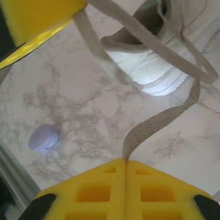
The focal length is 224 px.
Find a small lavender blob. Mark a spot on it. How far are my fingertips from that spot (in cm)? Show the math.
Where the fingertips would meet: at (126, 171), depth ≈ 9.3 cm
Small lavender blob: at (44, 137), depth ≈ 38.9 cm
Forward = object depth - fingertip depth = 38.9 - 9.3 = 29.6 cm
Right of the fingertips ≈ -14.1 cm
Down from the fingertips ≈ 5.4 cm
Total distance = √(forward² + right² + down²) = √(29.6² + (-14.1)² + 5.4²) = 33.2 cm
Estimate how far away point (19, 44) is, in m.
0.093
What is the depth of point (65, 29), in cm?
57.3
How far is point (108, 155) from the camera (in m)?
0.323
